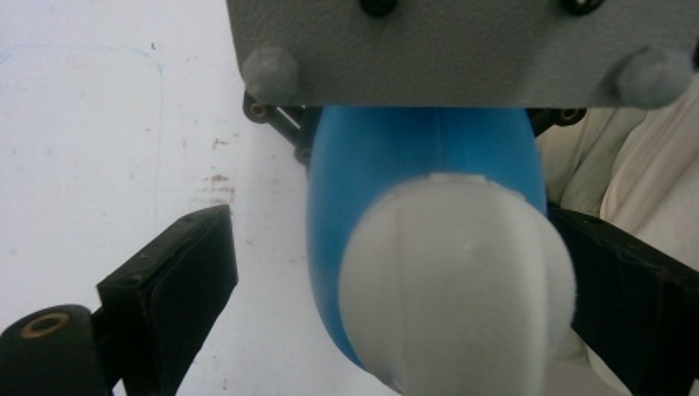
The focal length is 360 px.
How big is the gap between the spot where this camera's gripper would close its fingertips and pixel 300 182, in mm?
229

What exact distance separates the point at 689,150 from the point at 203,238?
431mm

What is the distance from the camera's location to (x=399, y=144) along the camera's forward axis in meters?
0.076

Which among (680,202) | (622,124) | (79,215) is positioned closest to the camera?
(680,202)

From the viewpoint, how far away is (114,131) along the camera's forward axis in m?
0.348

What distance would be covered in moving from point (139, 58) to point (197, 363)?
11.86 inches

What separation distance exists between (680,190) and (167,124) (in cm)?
47.6

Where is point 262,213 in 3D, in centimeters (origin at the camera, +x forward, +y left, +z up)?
(33.8, 8.0, -1.5)

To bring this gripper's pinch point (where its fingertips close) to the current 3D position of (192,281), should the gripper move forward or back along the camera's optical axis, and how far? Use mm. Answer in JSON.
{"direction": "back", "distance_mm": 35}

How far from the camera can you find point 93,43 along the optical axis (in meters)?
0.346

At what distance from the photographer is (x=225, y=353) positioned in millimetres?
343

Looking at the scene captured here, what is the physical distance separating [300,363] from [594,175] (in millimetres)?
379

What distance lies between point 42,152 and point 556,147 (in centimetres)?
56.4

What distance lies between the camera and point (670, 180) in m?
0.332

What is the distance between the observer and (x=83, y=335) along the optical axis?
57mm

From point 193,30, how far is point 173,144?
110mm

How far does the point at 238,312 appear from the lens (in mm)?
341

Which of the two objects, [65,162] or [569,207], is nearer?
[65,162]

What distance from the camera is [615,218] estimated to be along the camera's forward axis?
0.363 meters

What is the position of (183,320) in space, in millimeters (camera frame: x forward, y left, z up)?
(75, 35, -26)

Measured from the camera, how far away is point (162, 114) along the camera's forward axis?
1.126 feet

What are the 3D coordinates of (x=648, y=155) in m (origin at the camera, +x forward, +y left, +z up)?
(0.358, -0.304, 0.042)

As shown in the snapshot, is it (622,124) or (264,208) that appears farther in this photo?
(622,124)

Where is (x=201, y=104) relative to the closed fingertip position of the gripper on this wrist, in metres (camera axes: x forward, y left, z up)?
(0.227, 0.150, 0.095)

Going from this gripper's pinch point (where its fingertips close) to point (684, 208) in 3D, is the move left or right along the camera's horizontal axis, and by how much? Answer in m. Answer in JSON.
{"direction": "right", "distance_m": 0.284}

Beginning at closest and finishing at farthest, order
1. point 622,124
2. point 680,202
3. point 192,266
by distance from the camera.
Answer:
point 192,266
point 680,202
point 622,124
